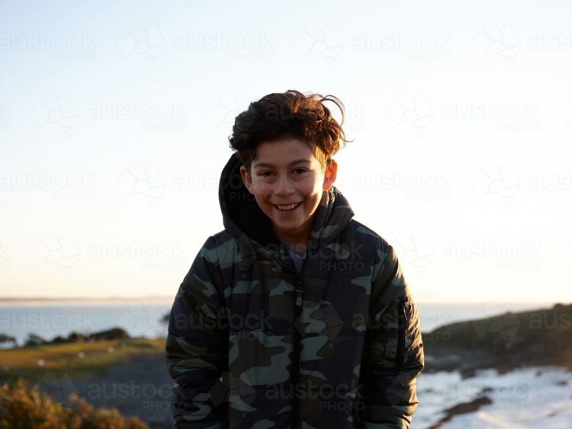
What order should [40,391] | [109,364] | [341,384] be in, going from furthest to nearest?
[109,364]
[40,391]
[341,384]

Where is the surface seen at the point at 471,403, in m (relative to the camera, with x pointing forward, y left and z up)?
(7.68, -2.61, -2.66)

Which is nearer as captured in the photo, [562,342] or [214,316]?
[214,316]

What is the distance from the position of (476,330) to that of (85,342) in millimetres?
6688

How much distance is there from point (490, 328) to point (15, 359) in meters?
7.48

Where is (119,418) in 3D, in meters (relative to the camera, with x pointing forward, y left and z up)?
(6.19, 1.90, -2.34)

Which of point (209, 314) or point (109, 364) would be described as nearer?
point (209, 314)

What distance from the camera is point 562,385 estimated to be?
7.72 metres

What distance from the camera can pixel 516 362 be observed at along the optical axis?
866cm

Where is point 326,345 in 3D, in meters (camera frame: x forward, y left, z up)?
(2.24, -0.17, -0.54)

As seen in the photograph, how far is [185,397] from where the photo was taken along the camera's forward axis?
7.34 ft

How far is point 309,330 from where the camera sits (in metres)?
2.25

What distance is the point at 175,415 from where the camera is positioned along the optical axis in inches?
90.1

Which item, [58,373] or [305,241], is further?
[58,373]

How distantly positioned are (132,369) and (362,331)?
20.5 feet

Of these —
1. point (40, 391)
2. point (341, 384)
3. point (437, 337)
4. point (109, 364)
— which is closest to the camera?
point (341, 384)

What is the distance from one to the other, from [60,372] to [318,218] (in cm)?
600

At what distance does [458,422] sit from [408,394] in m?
5.60

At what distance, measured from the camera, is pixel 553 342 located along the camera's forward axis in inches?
332

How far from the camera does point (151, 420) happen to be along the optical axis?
21.3 ft

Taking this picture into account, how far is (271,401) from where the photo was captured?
2206 mm

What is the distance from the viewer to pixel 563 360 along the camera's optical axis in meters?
8.18

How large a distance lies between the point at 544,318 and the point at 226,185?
7.91m
